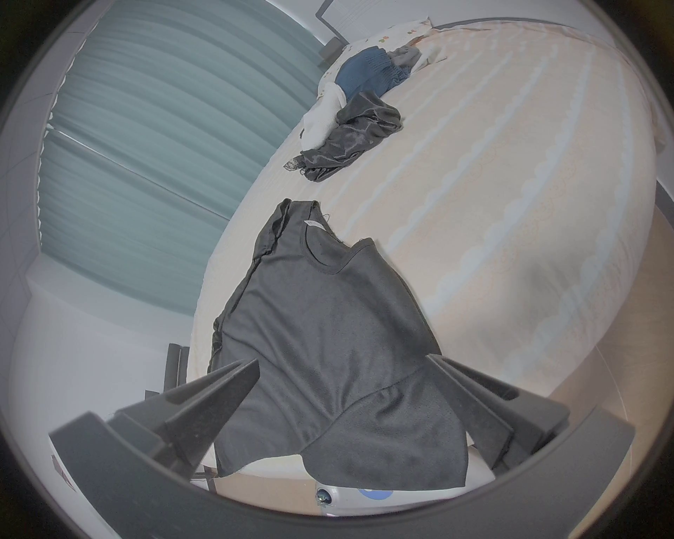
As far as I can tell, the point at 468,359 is 10.2 cm from the camera.
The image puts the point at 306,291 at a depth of 25.1 cm.
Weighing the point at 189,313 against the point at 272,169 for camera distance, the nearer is the point at 272,169.
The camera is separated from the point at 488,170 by 12.9 cm.
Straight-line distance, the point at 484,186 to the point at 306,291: 24.1 cm.
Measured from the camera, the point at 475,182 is 13.7 cm away.
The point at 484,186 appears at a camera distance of 13.0 cm.
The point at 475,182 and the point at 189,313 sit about 302.0 cm from each other.
